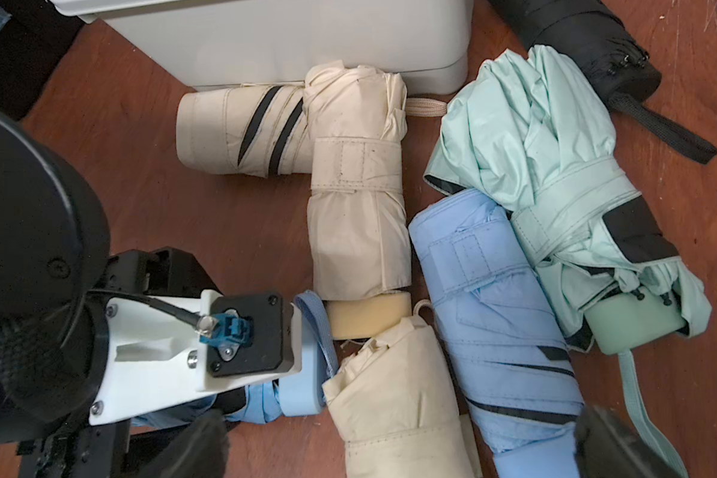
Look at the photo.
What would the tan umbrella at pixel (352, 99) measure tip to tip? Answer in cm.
about 13.3 cm

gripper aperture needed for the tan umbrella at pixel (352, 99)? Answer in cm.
about 5.5 cm

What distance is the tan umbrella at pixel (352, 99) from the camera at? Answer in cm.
about 25.3 cm

